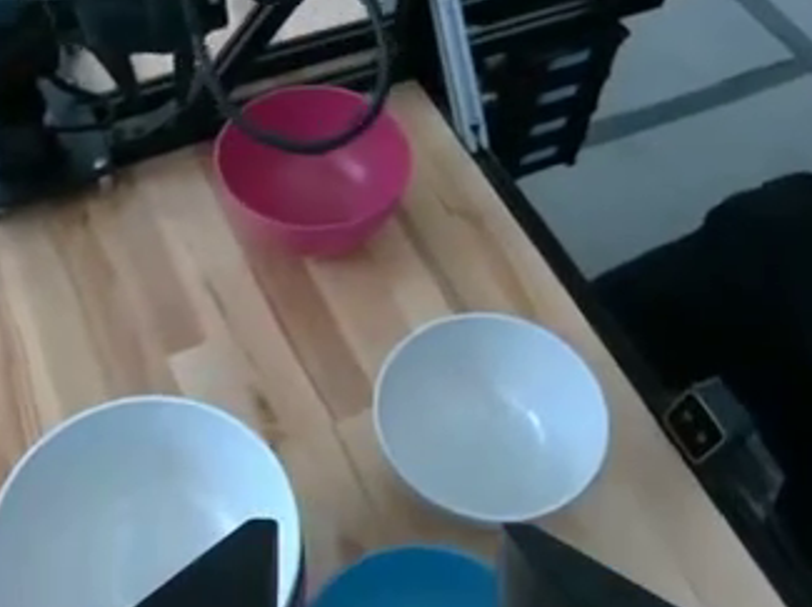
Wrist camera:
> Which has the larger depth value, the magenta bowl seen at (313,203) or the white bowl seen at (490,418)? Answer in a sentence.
Given the magenta bowl seen at (313,203) and the white bowl seen at (490,418), the farther one from the lens is the magenta bowl.
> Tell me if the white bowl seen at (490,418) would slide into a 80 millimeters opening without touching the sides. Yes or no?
No
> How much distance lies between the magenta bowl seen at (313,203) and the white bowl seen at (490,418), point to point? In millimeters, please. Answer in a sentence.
The distance of the magenta bowl seen at (313,203) from the white bowl seen at (490,418) is about 248 millimeters.
